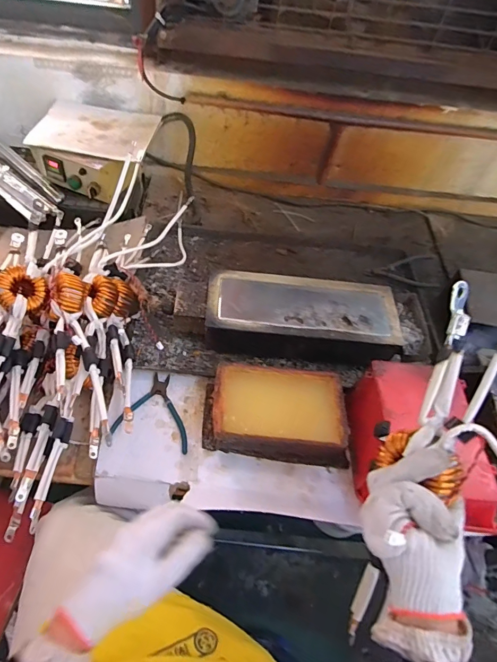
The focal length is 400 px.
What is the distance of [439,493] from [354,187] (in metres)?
0.94

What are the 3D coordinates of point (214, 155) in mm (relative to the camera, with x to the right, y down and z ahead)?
(-94, -448, 1073)

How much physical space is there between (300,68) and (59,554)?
40.13 inches

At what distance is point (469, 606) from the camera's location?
4.306 ft

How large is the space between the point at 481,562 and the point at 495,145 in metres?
1.16

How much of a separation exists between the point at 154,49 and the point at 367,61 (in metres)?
0.46

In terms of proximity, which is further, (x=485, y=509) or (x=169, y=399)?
(x=169, y=399)

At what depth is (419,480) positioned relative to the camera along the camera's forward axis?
14.71 inches

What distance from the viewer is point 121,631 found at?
474 millimetres

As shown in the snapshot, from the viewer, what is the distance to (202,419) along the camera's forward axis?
649mm

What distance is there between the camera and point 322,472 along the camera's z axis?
625 millimetres

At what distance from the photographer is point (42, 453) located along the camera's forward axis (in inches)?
21.43

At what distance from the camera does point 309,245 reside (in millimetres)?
962

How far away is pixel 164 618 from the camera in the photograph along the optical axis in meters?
0.50

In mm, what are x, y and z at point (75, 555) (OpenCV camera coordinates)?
(-236, 307, 498)

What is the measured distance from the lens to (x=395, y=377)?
0.61 m

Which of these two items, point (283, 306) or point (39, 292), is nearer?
point (39, 292)

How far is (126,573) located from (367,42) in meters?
1.04

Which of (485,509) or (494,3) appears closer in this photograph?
(485,509)

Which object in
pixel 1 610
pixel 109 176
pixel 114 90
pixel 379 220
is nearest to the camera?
pixel 1 610

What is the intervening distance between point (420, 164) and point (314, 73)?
36.7cm

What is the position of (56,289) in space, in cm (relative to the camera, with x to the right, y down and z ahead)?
(-31.6, -6.5, 63.2)

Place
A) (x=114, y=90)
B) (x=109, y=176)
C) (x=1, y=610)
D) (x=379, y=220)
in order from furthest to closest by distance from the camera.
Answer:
(x=379, y=220)
(x=114, y=90)
(x=109, y=176)
(x=1, y=610)
